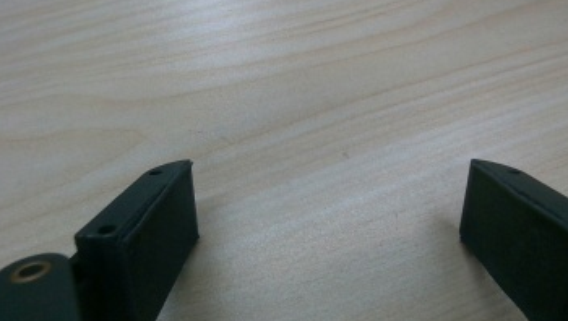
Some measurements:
**What's the depth to the point at column 555, row 292 in cm? No need to be exact. Reply in plain English.**
Looks like 6 cm.

**What's the depth to the point at column 512, row 232 in cm? No need to be exact. Reply in plain English.**
Looks like 7 cm.

**What's the depth to the point at column 192, row 231 in cm? No need to be exact. Reply in plain English.**
Looks like 10 cm.

**What's the depth to the point at column 357, row 253 in cm? No need to be exact. Reply in plain English.**
Looks like 10 cm.

**What's the depth to the point at column 427, row 93 in cm? No need to be exact. Reply in plain English.**
Looks like 13 cm.

**What's the depth to the point at column 464, row 209 in cm? No need to be exact. Reply in plain English.**
Looks like 9 cm.

